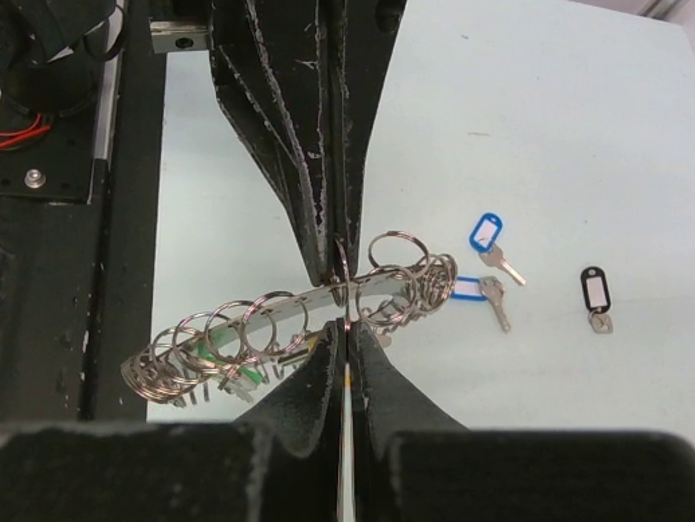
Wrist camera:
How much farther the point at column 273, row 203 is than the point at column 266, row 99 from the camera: 29.5cm.
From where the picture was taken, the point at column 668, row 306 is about 52.9cm away.
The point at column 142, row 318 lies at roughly 38.7cm from the camera.
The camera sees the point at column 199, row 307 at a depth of 39.9cm.
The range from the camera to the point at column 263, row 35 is 12.8cm.
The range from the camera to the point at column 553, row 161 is 56.7cm.
